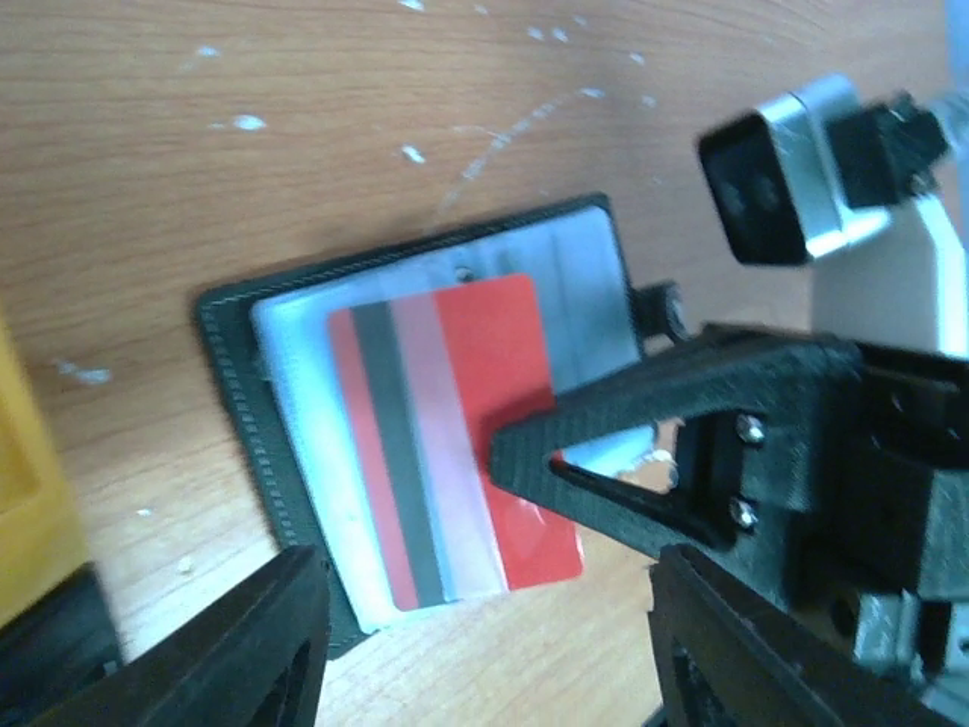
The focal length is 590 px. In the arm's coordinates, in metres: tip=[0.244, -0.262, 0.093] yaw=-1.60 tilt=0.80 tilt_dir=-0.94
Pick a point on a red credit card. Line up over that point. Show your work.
Red credit card: at (442, 367)
Where the gripper would land: (299, 500)
Gap right in the image ≈ 0.029 m
Gap up in the image ≈ 0.036 m
Image right, in the arm's axes = (cos(yaw), sin(yaw)) = (cos(-1.60), sin(-1.60)) = (-0.029, -1.000)
Image up, in the arm's axes = (-sin(yaw), cos(yaw)) = (1.000, -0.029)
Move = gap right × image right + gap up × image up = 0.029 × (-0.029, -1.000) + 0.036 × (1.000, -0.029) = (0.035, -0.030) m
Target = tip + move = (0.244, -0.262) + (0.035, -0.030) = (0.279, -0.292) m
Distance to move = √(0.035² + (-0.030)²) = 0.046 m
Lined up to begin with (within 0.02 m)? 0.046 ≥ 0.02, so no
